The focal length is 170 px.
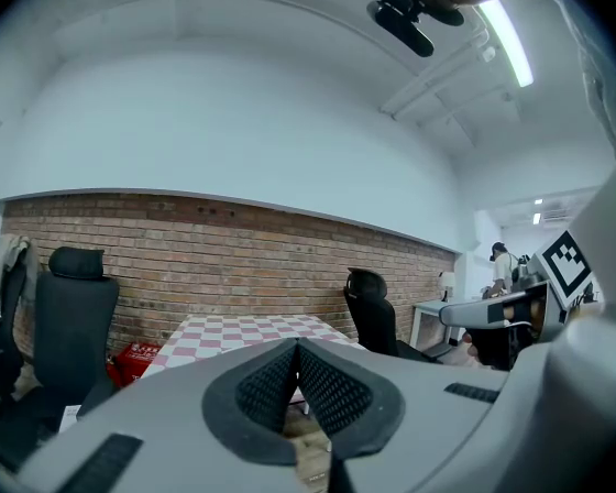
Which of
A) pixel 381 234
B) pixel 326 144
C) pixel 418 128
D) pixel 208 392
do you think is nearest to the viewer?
pixel 208 392

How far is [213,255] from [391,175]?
155.9 cm

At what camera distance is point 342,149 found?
46.13 inches

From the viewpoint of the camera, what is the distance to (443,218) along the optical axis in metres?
1.803

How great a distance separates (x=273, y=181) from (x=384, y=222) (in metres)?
0.912

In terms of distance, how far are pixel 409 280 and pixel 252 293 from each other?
1569 millimetres

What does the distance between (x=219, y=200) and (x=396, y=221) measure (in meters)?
1.373

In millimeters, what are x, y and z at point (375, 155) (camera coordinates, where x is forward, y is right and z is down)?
(1324, 596, -794)

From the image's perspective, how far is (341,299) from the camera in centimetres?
121.2

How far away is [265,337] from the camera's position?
66.8cm

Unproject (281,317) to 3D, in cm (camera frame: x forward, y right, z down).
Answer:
(96.9, -16.4, 44.2)

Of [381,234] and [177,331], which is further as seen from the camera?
[381,234]

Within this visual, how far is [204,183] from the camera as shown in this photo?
76.6 cm

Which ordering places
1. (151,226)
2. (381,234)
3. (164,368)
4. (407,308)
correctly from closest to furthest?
1. (164,368)
2. (151,226)
3. (381,234)
4. (407,308)

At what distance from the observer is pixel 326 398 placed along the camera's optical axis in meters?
0.066

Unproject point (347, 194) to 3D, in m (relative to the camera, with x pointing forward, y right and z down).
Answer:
(1.147, 0.278, -0.370)

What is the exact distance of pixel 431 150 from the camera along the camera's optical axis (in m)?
1.873

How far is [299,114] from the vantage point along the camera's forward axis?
3.430 ft

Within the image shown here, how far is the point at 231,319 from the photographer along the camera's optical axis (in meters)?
0.823

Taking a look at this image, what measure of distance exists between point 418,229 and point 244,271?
1617 mm

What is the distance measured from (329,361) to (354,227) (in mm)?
1317

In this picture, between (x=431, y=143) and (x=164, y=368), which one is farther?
(x=431, y=143)

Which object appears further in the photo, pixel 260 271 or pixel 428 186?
pixel 428 186
